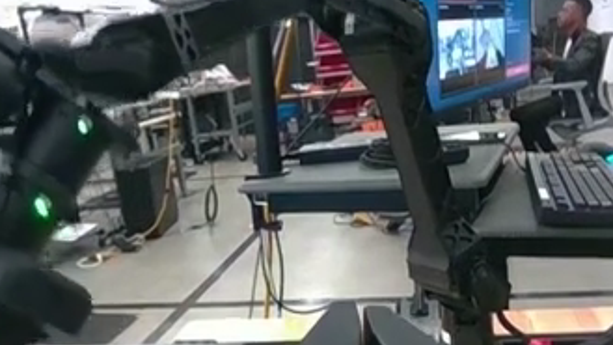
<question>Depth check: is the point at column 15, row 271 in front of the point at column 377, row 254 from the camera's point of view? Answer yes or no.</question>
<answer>yes</answer>
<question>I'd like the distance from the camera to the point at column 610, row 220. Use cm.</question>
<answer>approx. 89.6 centimetres</answer>
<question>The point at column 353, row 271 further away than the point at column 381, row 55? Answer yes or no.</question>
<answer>yes</answer>
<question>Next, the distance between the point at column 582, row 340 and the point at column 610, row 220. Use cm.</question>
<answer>approx. 30.4 centimetres</answer>
